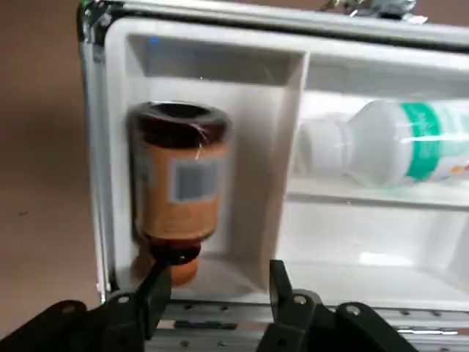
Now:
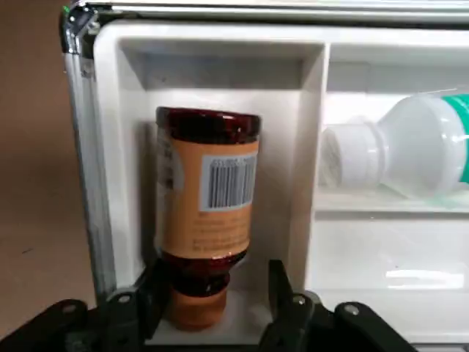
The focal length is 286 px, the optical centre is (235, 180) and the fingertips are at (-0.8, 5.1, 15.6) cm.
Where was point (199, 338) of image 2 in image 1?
[177, 295]
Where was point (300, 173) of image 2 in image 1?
[277, 161]
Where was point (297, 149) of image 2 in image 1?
[276, 138]
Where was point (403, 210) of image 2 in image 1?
[362, 197]
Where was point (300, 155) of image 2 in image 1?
[278, 144]
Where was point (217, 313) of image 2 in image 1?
[190, 276]
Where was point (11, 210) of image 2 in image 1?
[10, 173]
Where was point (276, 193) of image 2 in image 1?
[256, 176]
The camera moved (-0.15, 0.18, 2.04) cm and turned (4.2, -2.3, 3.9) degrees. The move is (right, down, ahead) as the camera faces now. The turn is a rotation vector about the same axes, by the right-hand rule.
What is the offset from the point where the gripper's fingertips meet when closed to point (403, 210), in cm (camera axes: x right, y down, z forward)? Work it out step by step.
In image 1: (362, 197)
Lens distortion: small
Corrected for the turn = (362, 197) rotated by (-4.2, 2.3, -3.9) degrees = (378, 209)
Disparity in x = 378 - 403 = -25 px
Pixels from centre = 378 - 235 = 143 px
Depth = (focal length × move right - pixels from centre × move ahead) / disparity = (286 × (-0.15) - 143 × 2.04) / (-25) = (-42.9 - 291.72) / (-25) = -334.62 / (-25) = 13.4 cm
Right of the camera = (x - centre x) × depth / focal length = (403 - 235) × 13.4 / 286 = 7.9 cm
Down from the camera = (y - centre y) × depth / focal length = (210 - 180) × 13.4 / 286 = 1.4 cm
From the fingertips = (right, down, depth) - fingertips = (7.9, 1.4, 13.4) - (-0.8, 5.1, 15.6) = (8.7, -3.7, -2.2) cm
Between the fingers? no
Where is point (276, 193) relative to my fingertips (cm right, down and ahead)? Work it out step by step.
In image 1: (256, 176)
Lens distortion: small
Corrected for the turn = (256, 176) rotated by (-4.2, 2.3, -3.9) degrees = (268, 195)
Disparity in x = 268 - 276 = -8 px, too small to triangulate
Depth by eye ≈ 15.6 cm
Right of the camera = (x - centre x) × depth / focal length = (276 - 235) × 15.6 / 286 = 2.2 cm
Down from the camera = (y - centre y) × depth / focal length = (193 - 180) × 15.6 / 286 = 0.7 cm
From the fingertips = (right, down, depth) - fingertips = (2.2, 0.7, 15.6) - (-0.8, 5.1, 15.6) = (3.0, -4.4, 0.0) cm
Between the fingers? no
